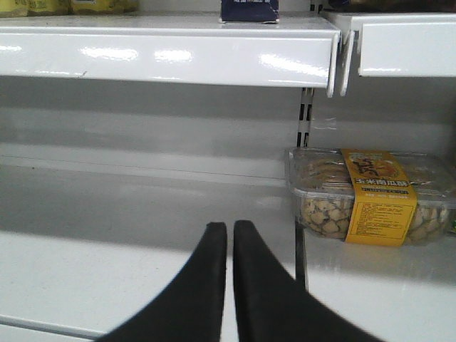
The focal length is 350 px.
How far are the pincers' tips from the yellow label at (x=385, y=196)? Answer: Roughly 373 millimetres.
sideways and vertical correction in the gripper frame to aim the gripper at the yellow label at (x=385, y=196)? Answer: 200 millimetres right, 129 millimetres down.
